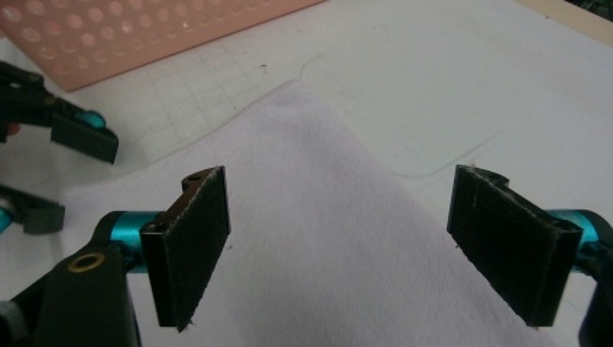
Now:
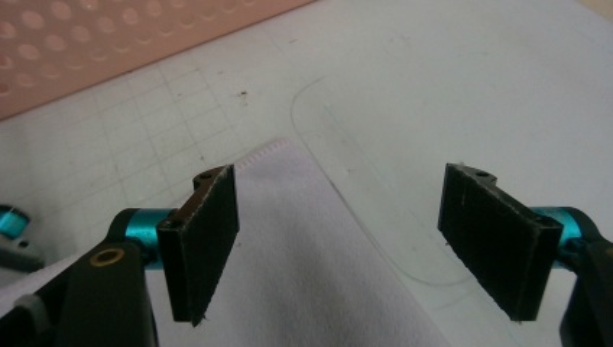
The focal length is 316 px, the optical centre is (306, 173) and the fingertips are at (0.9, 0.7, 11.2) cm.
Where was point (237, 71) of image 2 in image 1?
[258, 51]
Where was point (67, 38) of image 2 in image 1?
[116, 30]
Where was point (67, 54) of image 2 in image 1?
[114, 42]
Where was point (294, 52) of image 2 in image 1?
[300, 38]
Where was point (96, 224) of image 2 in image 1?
[156, 152]
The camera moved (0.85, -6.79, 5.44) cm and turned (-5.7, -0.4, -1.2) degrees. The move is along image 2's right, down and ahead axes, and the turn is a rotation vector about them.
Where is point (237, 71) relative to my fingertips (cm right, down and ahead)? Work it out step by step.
In image 1: (258, 51)
Lens distortion: small
Corrected for the turn = (258, 51) rotated by (5.7, 0.4, 1.2) degrees = (261, 12)
Disparity in y = 12 - 71 = -59 px
Pixels from centre = 12 - 173 = -161 px
Depth = (focal length * move down - pixels from centre * move ahead) / disparity = (316 * (-6.79) - (-161) * 5.44) / (-59) = (-2145.64 - (-875.84)) / (-59) = -1269.8 / (-59) = 21.5 cm
Right of the camera = (x - centre x) * depth / focal length = (237 - 306) * 21.5 / 316 = -4.7 cm
Down from the camera = (y - centre y) * depth / focal length = (71 - 173) * 21.5 / 316 = -6.9 cm
Offset = (right, down, depth) - fingertips = (-4.7, -6.9, 21.5) - (0.9, 0.7, 11.2) = (-5.6, -7.6, 10.3) cm
Would closing now pinch that exact spot? no
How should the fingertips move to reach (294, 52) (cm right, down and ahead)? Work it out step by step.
In image 1: (300, 38)
Lens distortion: small
Corrected for the turn = (300, 38) rotated by (5.7, 0.4, 1.2) degrees = (305, -1)
Disparity in y = -1 - 52 = -53 px
Pixels from centre = -1 - 173 = -174 px
Depth = (focal length * move down - pixels from centre * move ahead) / disparity = (316 * (-6.79) - (-174) * 5.44) / (-53) = (-2145.64 - (-946.56)) / (-53) = -1199.08 / (-53) = 22.6 cm
Right of the camera = (x - centre x) * depth / focal length = (294 - 306) * 22.6 / 316 = -0.9 cm
Down from the camera = (y - centre y) * depth / focal length = (52 - 173) * 22.6 / 316 = -8.7 cm
Offset = (right, down, depth) - fingertips = (-0.9, -8.7, 22.6) - (0.9, 0.7, 11.2) = (-1.8, -9.4, 11.4) cm
Would closing now pinch that exact spot? no
